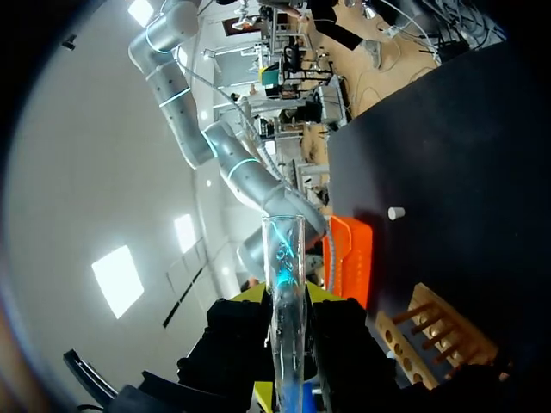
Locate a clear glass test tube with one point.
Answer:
(286,292)

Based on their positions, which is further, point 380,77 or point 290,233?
point 380,77

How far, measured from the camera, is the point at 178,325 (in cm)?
199.7

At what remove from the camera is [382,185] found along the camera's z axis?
33.6cm

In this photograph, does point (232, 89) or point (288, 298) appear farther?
point (232, 89)

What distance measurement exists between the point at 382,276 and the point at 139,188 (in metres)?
2.511

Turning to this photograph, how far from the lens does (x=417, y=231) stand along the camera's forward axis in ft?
0.788

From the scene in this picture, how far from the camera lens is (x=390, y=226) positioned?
324 mm

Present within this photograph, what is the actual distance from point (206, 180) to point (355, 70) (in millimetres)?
3823

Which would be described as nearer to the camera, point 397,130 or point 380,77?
point 397,130

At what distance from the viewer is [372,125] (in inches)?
12.72

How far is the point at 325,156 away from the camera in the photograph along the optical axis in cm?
294.7

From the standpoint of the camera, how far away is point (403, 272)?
0.283 metres

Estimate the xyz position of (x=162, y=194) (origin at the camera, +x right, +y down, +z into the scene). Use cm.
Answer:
(-183.2, -30.9, 229.4)

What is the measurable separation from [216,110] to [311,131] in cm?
329.7

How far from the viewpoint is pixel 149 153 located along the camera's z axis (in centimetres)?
193.2

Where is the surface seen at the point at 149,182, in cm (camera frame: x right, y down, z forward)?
(-183.7, -44.4, 196.6)

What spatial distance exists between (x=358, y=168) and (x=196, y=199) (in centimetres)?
369.0
